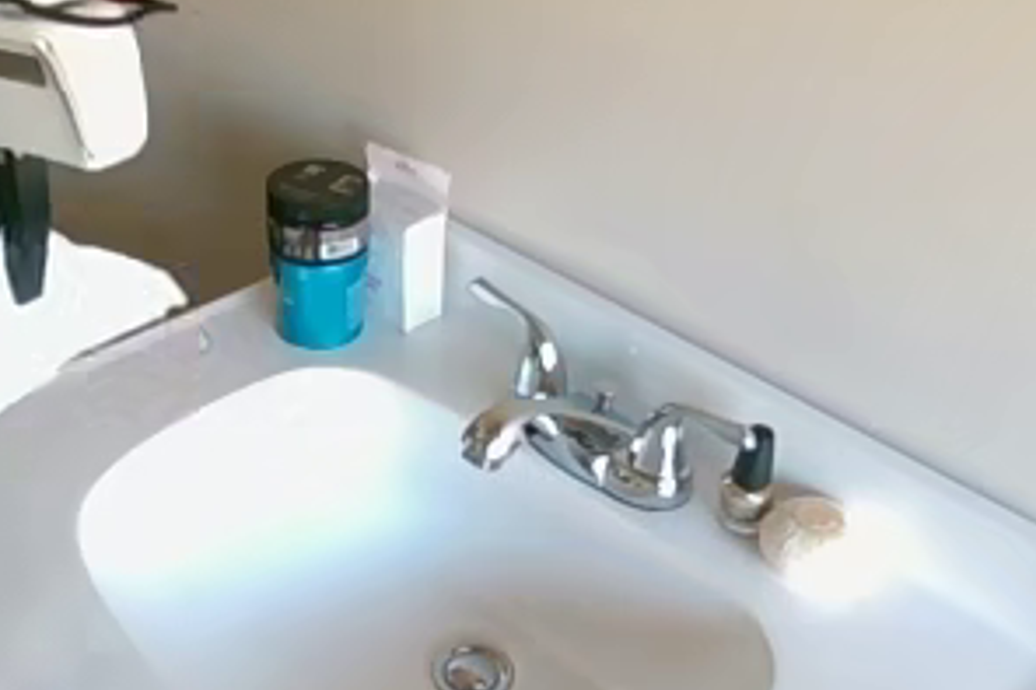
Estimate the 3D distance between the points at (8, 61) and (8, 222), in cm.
9.8
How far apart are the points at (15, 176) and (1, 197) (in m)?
0.02
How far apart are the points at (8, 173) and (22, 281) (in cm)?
6.6
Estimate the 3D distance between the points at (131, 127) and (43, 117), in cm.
4.3
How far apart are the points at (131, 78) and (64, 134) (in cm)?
4.2
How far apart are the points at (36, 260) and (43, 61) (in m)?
0.14
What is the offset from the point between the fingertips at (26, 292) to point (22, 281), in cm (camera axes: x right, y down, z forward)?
0.3, -0.5, -1.7
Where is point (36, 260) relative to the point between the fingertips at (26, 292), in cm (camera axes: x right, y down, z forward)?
1.0, -1.7, -1.5
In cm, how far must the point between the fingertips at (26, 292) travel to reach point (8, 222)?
5.1
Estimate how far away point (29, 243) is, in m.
0.76
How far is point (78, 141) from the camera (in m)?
0.67
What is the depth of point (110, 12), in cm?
66.7
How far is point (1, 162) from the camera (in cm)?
72.5
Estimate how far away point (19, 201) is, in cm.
73.6
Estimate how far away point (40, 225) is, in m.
0.76
